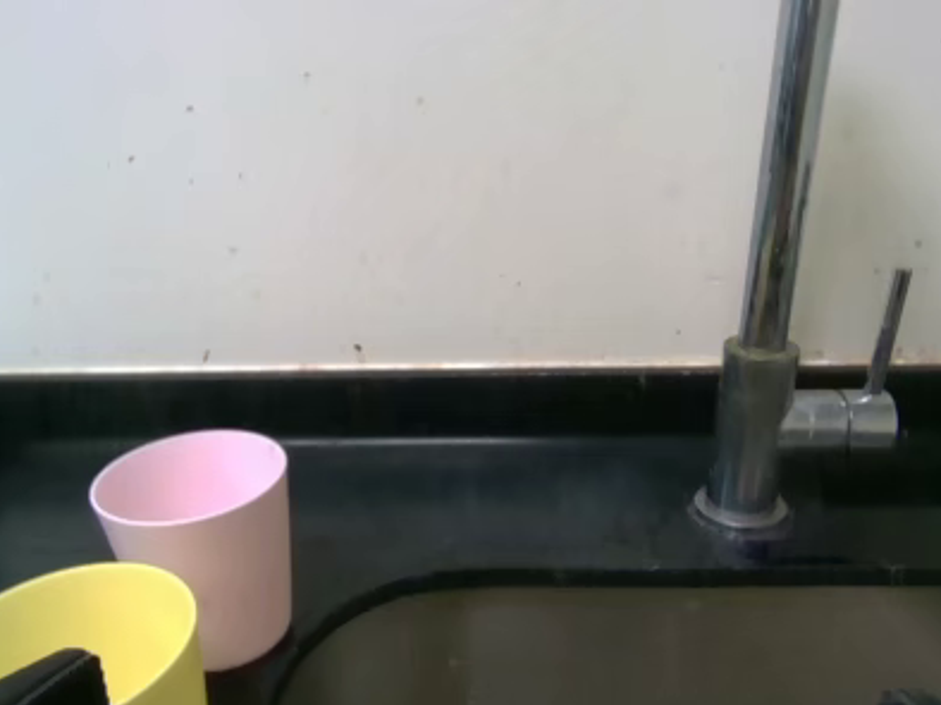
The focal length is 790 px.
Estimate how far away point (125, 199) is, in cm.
50.7
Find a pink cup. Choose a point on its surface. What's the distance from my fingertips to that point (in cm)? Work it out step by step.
Where the fingertips would meet: pixel (488, 678), depth: about 9.9 cm
Pink cup: pixel (189, 498), depth: about 34.5 cm
Forward = object depth - fingertip depth = 34.5 - 9.9 = 24.6 cm
Right of the fingertips: about -13.1 cm
Down from the fingertips: about -0.4 cm
Straight-line distance = sqrt(forward^2 + right^2 + down^2) = sqrt(24.6^2 + (-13.1)^2 + (-0.4)^2) = 27.9 cm
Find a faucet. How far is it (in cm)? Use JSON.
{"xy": [772, 417], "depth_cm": 41.4}
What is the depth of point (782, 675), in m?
0.381
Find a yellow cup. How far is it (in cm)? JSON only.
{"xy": [115, 610], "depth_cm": 26.6}
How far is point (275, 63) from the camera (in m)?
0.470
